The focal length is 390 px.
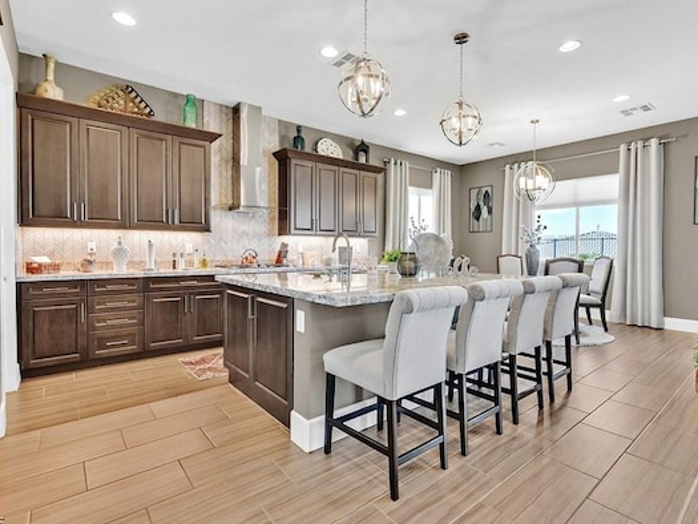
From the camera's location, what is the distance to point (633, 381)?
11.3 ft

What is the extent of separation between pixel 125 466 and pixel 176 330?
2.22 m

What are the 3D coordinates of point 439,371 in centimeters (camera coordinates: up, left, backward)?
(-58, -48, -210)

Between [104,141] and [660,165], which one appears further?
[660,165]

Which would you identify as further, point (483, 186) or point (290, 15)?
point (483, 186)

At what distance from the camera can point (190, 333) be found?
435 cm

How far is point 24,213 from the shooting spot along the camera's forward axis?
3.64m

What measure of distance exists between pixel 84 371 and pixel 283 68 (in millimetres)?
3559

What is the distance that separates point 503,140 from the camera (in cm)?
659

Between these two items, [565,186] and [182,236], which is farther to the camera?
[565,186]

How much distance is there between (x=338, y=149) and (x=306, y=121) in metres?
0.71

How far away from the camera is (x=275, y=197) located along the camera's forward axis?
573cm

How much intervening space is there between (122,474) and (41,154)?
3140 millimetres

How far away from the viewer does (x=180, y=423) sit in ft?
8.74

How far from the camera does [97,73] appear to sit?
422 cm

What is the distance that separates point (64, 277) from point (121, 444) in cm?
197

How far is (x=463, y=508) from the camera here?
1.80 m

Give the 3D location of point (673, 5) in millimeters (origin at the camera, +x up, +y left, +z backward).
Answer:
(1948, -2468, -2928)

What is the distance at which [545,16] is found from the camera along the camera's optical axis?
10.1 feet

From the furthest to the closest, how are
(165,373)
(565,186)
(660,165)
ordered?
1. (565,186)
2. (660,165)
3. (165,373)

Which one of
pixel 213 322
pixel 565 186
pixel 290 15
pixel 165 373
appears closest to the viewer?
pixel 290 15

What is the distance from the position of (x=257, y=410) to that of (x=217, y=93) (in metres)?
3.79

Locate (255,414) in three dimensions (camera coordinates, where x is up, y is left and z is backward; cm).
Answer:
(-106, 65, -278)
